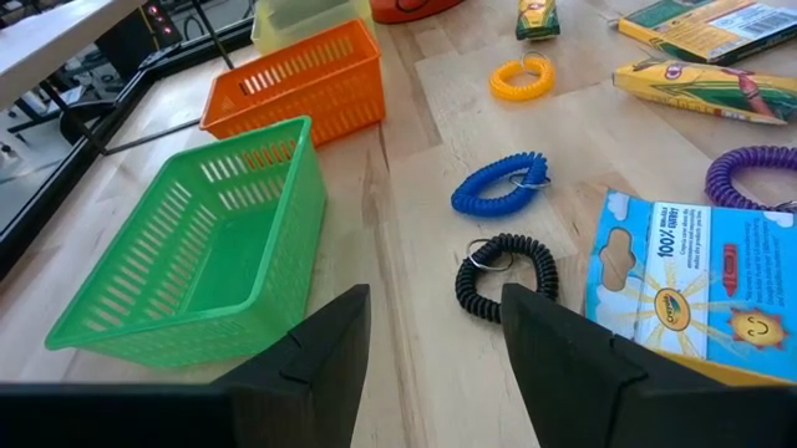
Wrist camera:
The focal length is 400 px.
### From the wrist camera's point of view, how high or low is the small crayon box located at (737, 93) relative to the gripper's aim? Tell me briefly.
Offset is 2.0 inches up.

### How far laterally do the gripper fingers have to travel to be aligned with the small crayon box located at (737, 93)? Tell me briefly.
Probably 6.7 inches right.

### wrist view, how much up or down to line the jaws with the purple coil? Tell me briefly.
Approximately 0.8 inches up.

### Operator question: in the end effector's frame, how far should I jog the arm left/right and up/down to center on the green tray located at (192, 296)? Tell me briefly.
Go 5.7 inches left and 2.9 inches down.

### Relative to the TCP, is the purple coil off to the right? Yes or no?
yes

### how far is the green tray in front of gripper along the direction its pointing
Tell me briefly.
I'd say 5.1 inches.

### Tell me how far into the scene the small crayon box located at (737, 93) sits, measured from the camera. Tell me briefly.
Around 8.5 inches.

